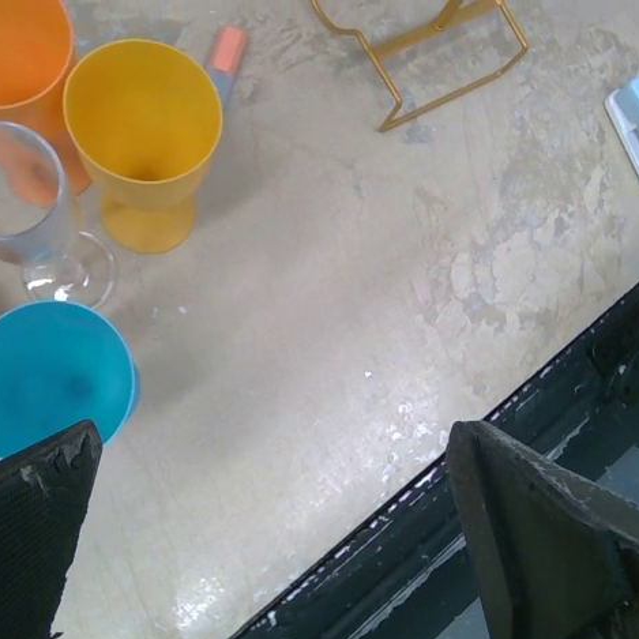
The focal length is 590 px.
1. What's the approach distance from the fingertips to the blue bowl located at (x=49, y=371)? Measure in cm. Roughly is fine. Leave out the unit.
14
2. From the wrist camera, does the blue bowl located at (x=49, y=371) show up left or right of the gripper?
left
